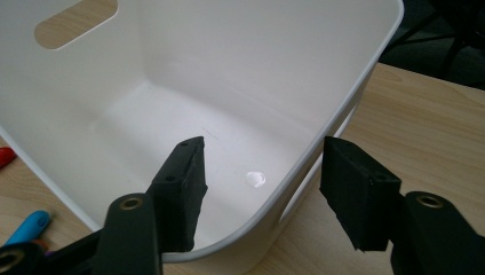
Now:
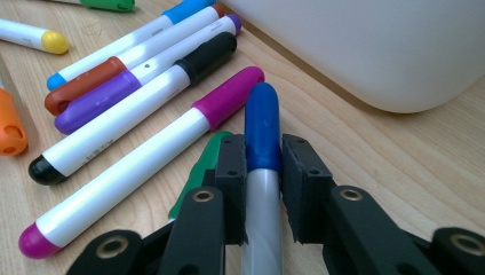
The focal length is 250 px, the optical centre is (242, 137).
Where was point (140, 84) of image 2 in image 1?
out of view
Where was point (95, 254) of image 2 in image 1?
on the gripper
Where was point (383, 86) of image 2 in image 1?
out of view
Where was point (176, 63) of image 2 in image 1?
out of view
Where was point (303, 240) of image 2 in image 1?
on the gripper
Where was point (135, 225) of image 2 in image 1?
out of view
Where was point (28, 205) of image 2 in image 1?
out of view
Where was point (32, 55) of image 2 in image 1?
out of view
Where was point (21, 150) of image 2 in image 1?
out of view
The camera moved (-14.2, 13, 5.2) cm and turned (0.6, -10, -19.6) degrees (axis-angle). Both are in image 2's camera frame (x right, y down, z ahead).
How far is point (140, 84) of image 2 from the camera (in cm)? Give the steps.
Match in image 1: out of view, so can't triangulate
Estimated depth ≈ 14.1 cm
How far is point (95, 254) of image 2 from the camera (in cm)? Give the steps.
Match in image 1: it moves with the camera, so can't triangulate
Estimated depth ≈ 5.2 cm
